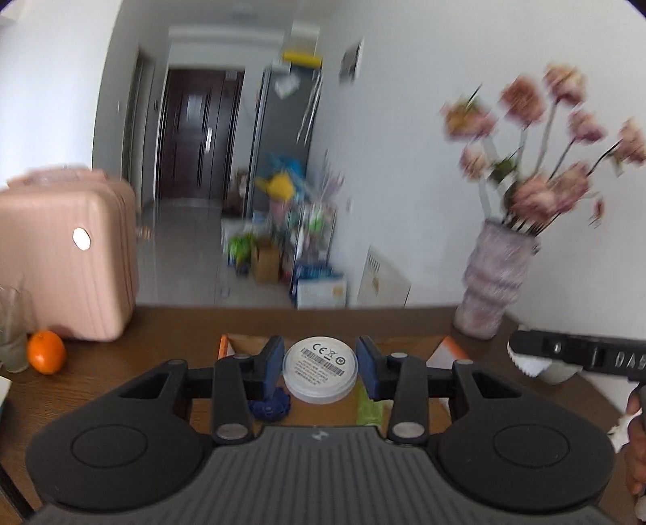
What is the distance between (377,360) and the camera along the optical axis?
0.351 ft

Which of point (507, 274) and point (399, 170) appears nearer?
point (507, 274)

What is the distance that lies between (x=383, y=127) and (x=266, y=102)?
5.138 feet

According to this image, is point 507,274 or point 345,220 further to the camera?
point 345,220

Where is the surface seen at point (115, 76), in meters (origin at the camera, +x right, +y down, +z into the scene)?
(-1.854, -1.733, 1.803)

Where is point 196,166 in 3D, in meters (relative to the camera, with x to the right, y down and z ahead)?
(-1.876, -1.532, 4.045)

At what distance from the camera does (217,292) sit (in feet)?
6.72

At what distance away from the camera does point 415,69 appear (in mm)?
1128

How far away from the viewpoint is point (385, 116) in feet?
4.67

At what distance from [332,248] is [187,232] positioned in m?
1.87

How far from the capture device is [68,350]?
0.33m

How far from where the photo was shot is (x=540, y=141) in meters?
0.59

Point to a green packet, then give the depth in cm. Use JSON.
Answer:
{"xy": [370, 408], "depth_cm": 33.6}

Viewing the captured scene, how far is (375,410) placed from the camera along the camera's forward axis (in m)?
0.34

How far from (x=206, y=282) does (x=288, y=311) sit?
1775 mm

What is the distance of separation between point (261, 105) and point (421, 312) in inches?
101.74

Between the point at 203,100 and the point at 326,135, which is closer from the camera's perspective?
the point at 326,135

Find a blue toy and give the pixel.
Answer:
[271,406]

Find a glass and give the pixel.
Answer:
(12, 327)

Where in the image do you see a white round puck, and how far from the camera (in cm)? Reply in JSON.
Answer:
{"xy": [320, 368], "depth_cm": 13.1}

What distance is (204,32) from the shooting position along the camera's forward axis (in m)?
2.96

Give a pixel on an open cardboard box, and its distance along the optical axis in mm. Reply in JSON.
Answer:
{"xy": [238, 343], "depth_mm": 362}

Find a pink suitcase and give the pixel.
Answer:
[61, 259]
